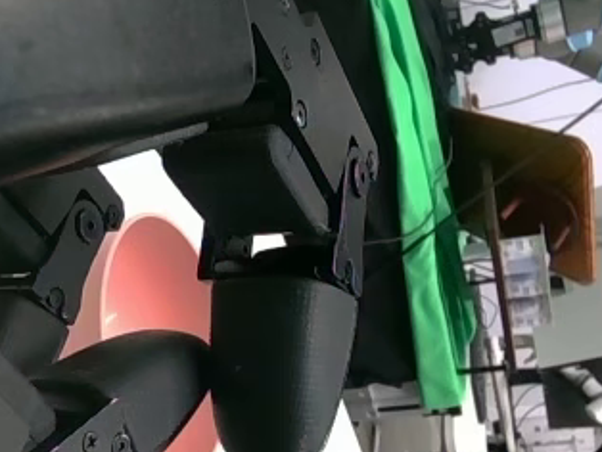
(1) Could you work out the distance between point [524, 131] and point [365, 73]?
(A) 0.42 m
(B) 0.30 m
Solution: A
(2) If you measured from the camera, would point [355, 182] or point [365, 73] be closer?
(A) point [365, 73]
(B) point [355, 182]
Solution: B
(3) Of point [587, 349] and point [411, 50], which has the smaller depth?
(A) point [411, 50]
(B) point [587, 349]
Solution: A
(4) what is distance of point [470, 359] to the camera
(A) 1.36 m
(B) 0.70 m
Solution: A
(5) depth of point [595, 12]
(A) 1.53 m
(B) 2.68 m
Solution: A
